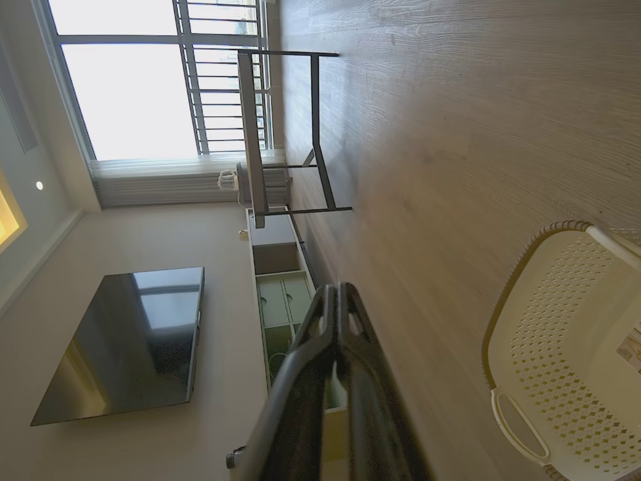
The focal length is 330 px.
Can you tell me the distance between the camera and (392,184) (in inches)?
44.00

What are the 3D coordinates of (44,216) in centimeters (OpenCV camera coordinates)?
(-217.6, -18.7, 261.8)

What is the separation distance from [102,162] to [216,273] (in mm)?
1816

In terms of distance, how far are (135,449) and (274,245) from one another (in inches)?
51.74

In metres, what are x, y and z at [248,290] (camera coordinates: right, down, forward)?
(-0.471, 0.332, 2.195)

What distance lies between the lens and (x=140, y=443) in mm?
1354

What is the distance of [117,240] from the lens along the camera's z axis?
263.5 cm

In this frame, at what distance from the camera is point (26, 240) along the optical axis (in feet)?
7.805

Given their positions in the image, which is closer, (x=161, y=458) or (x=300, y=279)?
(x=161, y=458)

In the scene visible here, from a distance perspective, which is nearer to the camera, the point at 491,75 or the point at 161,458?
the point at 491,75

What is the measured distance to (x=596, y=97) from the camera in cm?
42.9

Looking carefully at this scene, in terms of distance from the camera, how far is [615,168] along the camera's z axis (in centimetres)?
41.5

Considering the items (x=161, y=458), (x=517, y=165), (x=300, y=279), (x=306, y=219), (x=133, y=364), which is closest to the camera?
(x=517, y=165)

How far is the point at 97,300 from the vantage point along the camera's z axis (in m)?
1.908

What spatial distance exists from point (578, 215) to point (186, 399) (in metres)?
1.539

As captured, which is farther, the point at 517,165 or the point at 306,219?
the point at 306,219

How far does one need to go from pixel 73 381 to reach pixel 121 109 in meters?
2.555

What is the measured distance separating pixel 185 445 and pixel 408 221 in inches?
50.04

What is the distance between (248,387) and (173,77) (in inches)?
111.93

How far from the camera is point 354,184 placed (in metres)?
1.507

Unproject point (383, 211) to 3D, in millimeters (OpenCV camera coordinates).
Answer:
(235, -108, 1219)

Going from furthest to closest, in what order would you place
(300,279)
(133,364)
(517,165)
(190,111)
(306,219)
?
(190,111) → (306,219) → (300,279) → (133,364) → (517,165)

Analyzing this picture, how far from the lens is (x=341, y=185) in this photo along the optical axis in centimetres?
172.7
